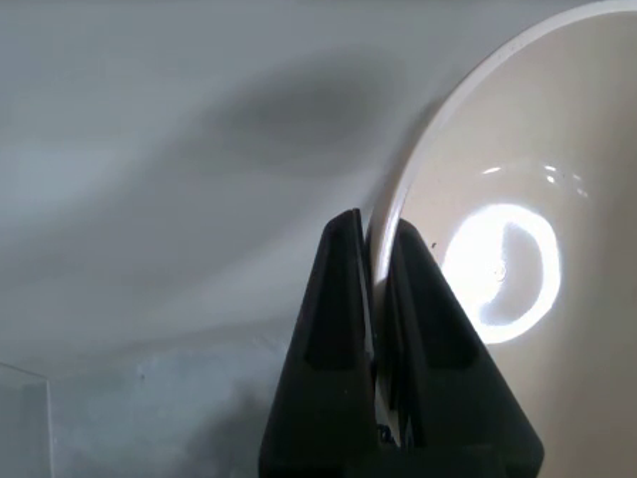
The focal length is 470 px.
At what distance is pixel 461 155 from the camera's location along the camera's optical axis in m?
0.142

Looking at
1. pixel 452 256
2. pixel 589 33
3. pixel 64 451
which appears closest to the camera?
pixel 589 33

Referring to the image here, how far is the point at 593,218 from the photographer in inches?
6.48

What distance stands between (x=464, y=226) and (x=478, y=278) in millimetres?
19

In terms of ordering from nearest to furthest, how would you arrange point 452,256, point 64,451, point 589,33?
1. point 589,33
2. point 452,256
3. point 64,451

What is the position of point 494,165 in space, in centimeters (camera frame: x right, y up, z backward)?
(5.8, 2.4, -15.2)

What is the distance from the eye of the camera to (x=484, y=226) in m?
0.160

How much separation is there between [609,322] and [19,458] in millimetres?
693

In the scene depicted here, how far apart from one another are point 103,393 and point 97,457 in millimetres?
92

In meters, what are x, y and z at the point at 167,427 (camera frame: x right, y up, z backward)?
(-0.238, -0.296, -0.729)

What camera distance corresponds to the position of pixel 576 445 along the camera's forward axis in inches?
5.78

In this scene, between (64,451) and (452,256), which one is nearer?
(452,256)

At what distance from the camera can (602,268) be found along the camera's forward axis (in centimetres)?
16.6

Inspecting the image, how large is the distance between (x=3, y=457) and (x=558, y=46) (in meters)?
0.686

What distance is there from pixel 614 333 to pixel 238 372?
69.1 centimetres

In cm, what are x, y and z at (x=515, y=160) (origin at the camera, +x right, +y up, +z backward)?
(6.6, 2.7, -15.4)

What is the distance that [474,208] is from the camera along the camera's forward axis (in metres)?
0.157

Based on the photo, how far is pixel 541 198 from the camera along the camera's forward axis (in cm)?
16.3

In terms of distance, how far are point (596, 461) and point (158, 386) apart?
713mm

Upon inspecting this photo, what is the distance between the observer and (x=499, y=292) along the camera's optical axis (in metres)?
0.164

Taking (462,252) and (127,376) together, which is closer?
(462,252)

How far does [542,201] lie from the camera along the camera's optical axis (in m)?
0.163
